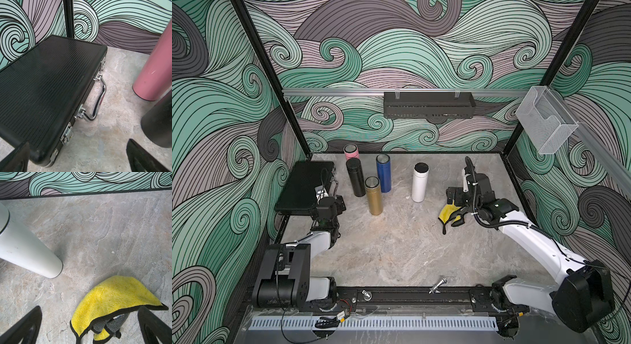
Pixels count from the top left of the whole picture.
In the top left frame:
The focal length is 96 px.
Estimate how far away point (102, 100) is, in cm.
24.3
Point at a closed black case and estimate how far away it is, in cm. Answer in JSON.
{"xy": [34, 89], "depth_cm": 19.0}
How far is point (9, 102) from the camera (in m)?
0.174
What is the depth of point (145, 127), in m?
0.189
